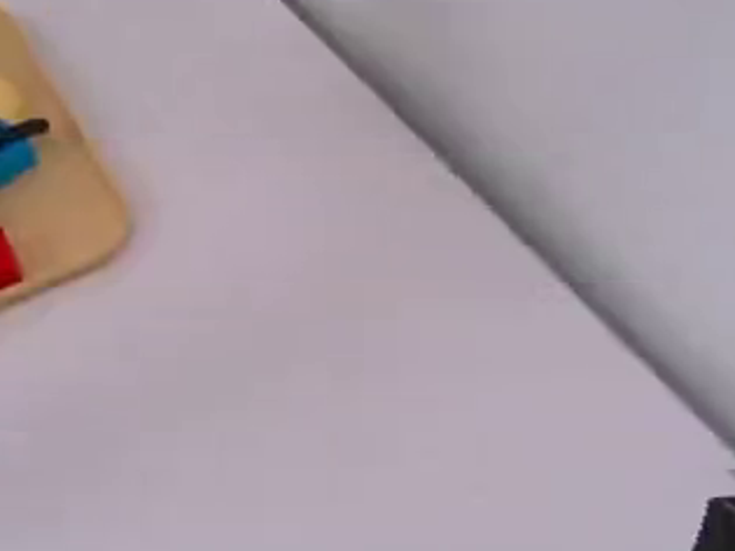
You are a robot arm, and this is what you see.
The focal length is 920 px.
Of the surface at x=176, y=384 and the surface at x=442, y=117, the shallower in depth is the surface at x=176, y=384.
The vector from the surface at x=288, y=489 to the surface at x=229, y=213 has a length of 7 inches.
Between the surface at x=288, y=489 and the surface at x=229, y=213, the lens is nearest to the surface at x=288, y=489.
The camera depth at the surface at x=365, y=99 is 23 inches.
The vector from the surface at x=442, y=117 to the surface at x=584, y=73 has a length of 5 inches.
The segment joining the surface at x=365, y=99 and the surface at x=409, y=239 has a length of 5 inches.
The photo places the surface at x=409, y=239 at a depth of 20 inches.
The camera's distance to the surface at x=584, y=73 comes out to 18 inches.
